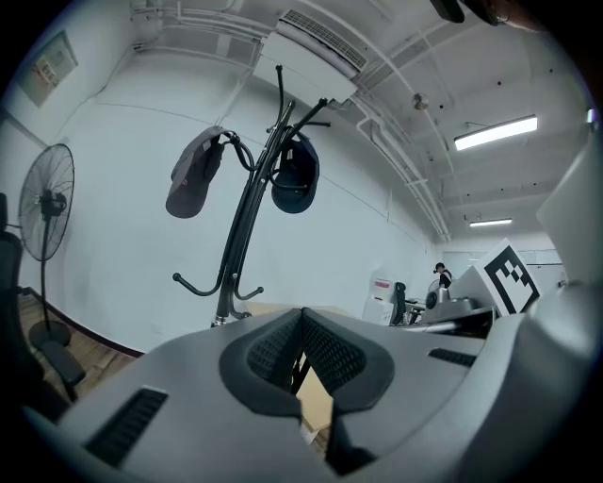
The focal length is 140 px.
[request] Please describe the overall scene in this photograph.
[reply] A wide-angle view from a gripper shows a room with white walls, exposed ceiling pipes and bright tube lighting. Two caps hang on a black coat rack in front of the gripper, and a black fan stands to the left. A person and some equipment are visible in the background on the right.
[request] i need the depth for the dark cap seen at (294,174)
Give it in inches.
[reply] 17.9 in
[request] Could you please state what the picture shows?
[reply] The picture shows a fisheye view over a gripper toward a black coat rack holding two caps in a white-walled room.
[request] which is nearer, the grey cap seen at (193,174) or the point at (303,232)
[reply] The grey cap seen at (193,174)
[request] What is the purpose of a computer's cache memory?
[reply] Cache memory stores frequently used data so that the processor can access it quickly.
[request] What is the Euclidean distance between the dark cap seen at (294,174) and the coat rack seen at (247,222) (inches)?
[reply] 9.4 in
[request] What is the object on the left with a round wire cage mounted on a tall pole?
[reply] A standing fan
